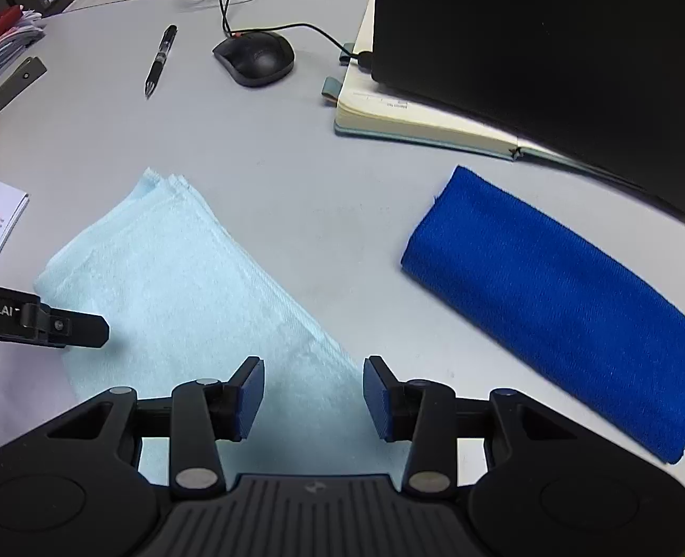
camera distance: the black laptop at (553, 46) less than the mouse at (255, 59)?
a: No b: Yes
Answer: b
Judging by depth only, is the surface at (531, 361) nearer to the viewer than the notebook at (421, 114)?
a: Yes b: No
Answer: a
Let me know the depth of the folded dark blue towel at (559, 310).
a: 0.355 m b: 0.214 m
Answer: b
Depth estimate for the surface at (461, 466), please.
a: 0.121 m b: 0.493 m c: 0.309 m d: 0.194 m
Answer: d
What depth would a depth sensor at the camera report for the pen at (160, 59)?
a: 0.104 m b: 0.365 m c: 0.056 m d: 0.195 m
Answer: b
how far away is the surface at (106, 206) from the camera in this shot
a: 0.297 m b: 0.036 m c: 0.148 m d: 0.073 m
Answer: a
Under 0.93 m from the camera, the surface at (18, 125)?
a: Yes b: No
Answer: a
